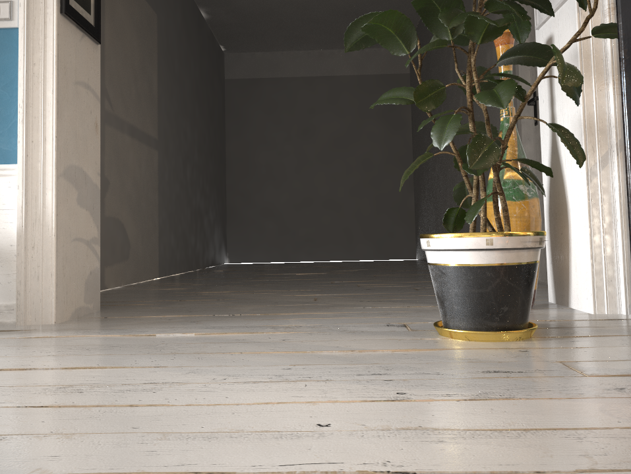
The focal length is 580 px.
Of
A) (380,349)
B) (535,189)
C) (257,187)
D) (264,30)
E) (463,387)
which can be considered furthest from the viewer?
(257,187)

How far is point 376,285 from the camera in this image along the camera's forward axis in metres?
3.64

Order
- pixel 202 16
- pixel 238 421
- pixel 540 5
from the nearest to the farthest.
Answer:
1. pixel 238 421
2. pixel 540 5
3. pixel 202 16

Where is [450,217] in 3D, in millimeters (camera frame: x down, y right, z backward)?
(-62, 428, -1859)

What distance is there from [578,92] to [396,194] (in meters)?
6.41

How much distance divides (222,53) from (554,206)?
6576mm

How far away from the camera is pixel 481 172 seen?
5.36ft

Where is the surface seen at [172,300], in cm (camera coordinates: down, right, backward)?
(32, -73, -298)

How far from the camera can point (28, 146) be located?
2.15m

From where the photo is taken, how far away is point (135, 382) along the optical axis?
48.3 inches

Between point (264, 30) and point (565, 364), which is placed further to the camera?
point (264, 30)

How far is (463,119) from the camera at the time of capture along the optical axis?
4.99 metres

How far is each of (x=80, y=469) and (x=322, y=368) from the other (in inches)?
25.3

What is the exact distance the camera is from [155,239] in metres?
4.85

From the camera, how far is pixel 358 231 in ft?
26.8

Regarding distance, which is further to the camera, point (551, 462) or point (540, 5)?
point (540, 5)

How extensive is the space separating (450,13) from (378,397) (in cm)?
109

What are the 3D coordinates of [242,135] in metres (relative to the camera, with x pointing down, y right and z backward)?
(-1.44, -1.03, -8.20)

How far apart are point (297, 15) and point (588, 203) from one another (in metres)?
5.55

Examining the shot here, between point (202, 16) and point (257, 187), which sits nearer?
point (202, 16)

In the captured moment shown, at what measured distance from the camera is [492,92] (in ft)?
4.91

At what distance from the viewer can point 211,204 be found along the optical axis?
720 centimetres

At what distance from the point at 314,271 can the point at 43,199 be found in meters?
3.53
